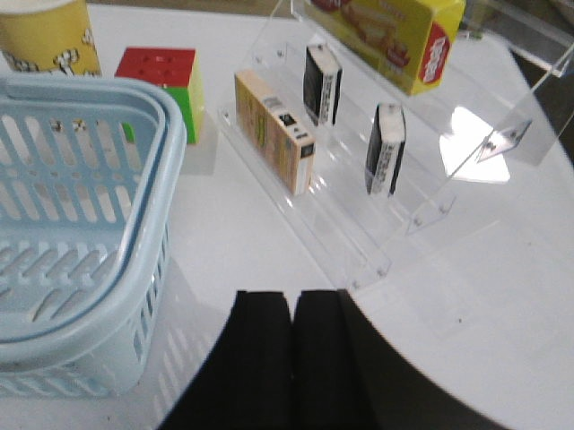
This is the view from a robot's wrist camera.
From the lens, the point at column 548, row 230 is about 512 mm away.
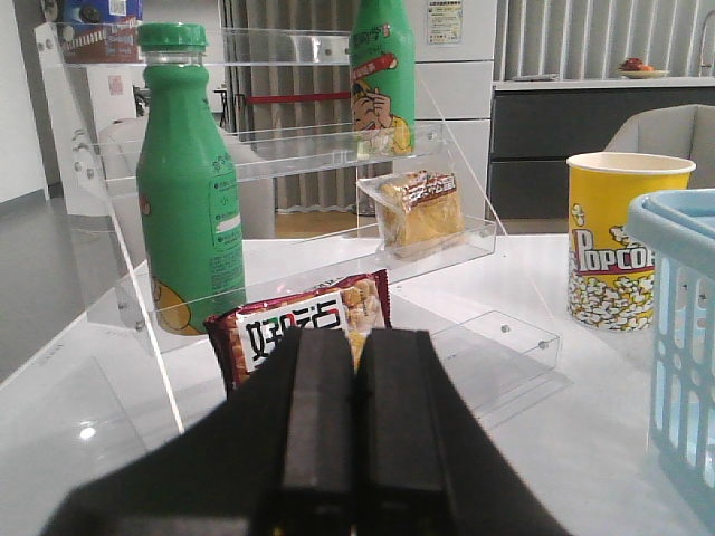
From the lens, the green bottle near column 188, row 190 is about 353 mm away.
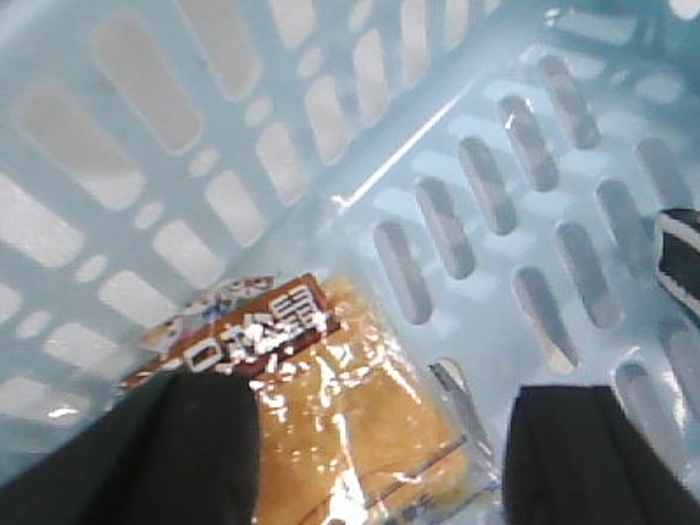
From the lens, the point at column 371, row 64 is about 255 mm away.
